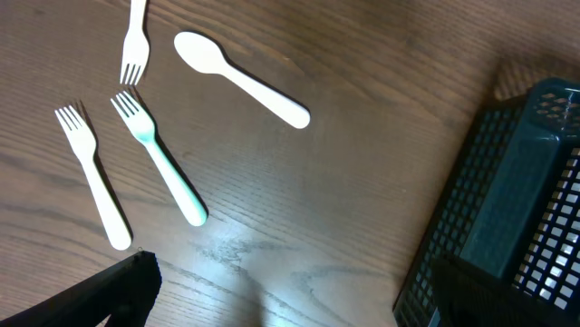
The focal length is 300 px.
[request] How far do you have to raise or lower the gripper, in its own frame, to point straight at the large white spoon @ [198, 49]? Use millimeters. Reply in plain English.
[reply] The up/down move of the end effector in its own frame that lines it up with the large white spoon @ [198, 49] is 45 mm up.
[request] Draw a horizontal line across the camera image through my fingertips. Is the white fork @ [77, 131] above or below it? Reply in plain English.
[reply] The white fork @ [77, 131] appears above the fingertips in the camera image.
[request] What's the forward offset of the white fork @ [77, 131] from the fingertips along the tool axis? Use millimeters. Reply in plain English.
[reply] Along the tool axis, the white fork @ [77, 131] sits beyond the tool tip by 225 mm.
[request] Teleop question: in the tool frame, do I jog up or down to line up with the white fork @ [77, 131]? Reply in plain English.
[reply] In the end effector's frame, pointing straight at the white fork @ [77, 131] requires the gripper to move down.
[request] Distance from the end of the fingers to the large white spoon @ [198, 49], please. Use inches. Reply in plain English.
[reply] From the end effector fingertips to the large white spoon @ [198, 49] it is 11.0 in.
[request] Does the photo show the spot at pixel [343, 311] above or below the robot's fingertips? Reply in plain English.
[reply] In the photo, the spot at pixel [343, 311] is below the robot's fingertips.
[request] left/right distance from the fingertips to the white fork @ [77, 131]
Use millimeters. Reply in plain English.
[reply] Measured left/right from the fingertips, the white fork @ [77, 131] sits 230 mm left.
